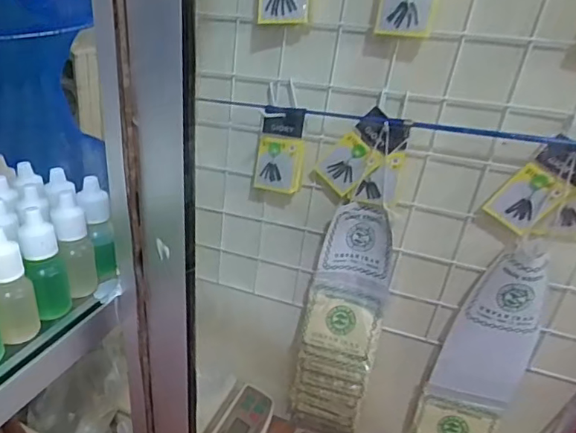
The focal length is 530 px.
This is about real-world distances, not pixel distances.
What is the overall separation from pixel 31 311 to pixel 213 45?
1.576 feet

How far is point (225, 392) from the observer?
0.80m

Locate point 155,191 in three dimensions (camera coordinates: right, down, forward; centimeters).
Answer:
(-6.0, -1.1, 23.6)

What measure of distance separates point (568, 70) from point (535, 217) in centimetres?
14.2

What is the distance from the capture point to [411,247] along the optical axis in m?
0.69

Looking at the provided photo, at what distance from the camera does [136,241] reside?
253 millimetres

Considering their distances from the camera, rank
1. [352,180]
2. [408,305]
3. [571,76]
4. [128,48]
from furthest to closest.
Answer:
[408,305], [352,180], [571,76], [128,48]

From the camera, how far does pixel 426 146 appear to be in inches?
25.07

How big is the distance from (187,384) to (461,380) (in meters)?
0.53

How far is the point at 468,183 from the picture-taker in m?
0.65

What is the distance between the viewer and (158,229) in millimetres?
244

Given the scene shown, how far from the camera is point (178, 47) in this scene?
0.20 meters

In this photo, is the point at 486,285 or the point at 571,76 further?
the point at 486,285

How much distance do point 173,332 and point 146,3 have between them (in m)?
0.15

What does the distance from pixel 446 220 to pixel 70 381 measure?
498mm

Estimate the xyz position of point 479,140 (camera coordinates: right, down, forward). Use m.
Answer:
(0.190, -0.072, 0.620)

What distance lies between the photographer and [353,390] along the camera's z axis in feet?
2.42

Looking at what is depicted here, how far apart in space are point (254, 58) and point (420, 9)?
180 mm

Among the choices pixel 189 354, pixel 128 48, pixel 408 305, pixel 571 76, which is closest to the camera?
pixel 128 48

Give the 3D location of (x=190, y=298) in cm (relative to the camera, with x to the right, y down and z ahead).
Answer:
(-4.7, 3.9, 24.9)

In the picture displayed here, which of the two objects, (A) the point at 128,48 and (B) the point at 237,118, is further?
(B) the point at 237,118

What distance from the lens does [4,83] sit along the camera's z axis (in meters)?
0.48

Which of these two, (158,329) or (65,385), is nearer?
(158,329)
